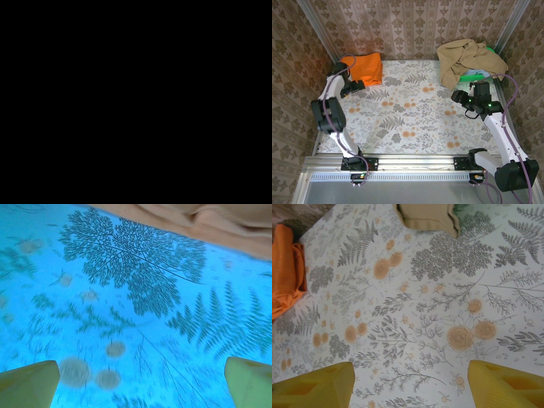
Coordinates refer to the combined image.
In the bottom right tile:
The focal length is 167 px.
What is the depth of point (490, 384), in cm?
7.0
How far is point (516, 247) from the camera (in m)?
0.232
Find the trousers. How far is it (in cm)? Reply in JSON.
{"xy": [284, 272], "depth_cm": 49.8}
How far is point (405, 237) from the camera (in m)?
0.339
